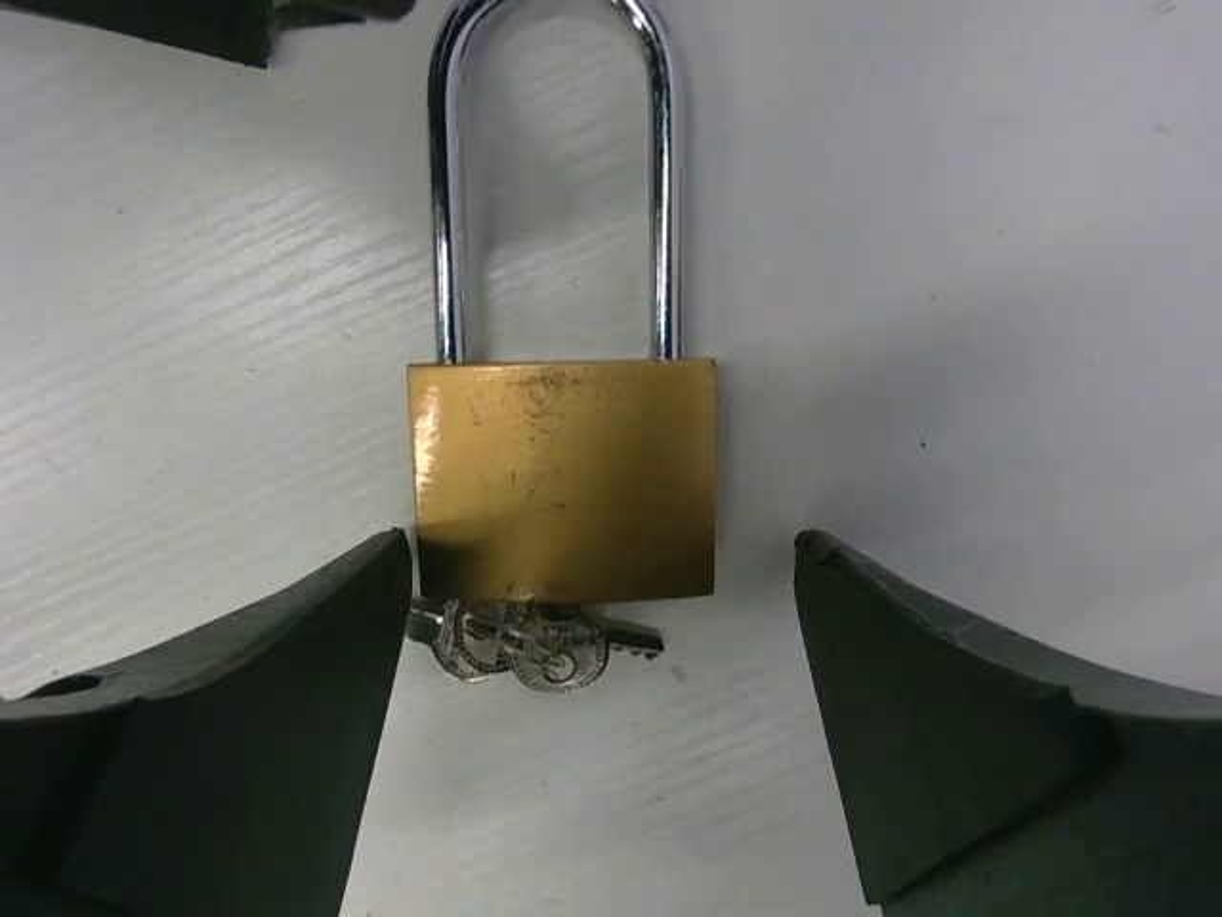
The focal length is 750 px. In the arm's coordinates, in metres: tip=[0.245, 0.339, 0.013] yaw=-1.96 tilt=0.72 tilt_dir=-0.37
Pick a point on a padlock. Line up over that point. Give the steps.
Padlock: at (566, 476)
Spot straight below the gripper: (601, 545)
Error right in the picture ≈ -0.006 m
Error up in the picture ≈ 0.016 m
Picture right, in the arm's axes = (cos(yaw), sin(yaw)) = (cos(-1.96), sin(-1.96)) = (-0.379, -0.925)
Picture up, in the arm's axes = (-sin(yaw), cos(yaw)) = (0.925, -0.379)
Move = error right * picture right + error up * picture up = -0.006 * (-0.379, -0.925) + 0.016 * (0.925, -0.379) = (0.017, -0.001) m
Goal = tip + move = (0.245, 0.339) + (0.017, -0.001) = (0.262, 0.338) m
Distance to move = sqrt(0.017^2 + (-0.001)^2) = 0.017 m
Lined up to begin with (within 0.02 m)? 0.017 < 0.02, so yes
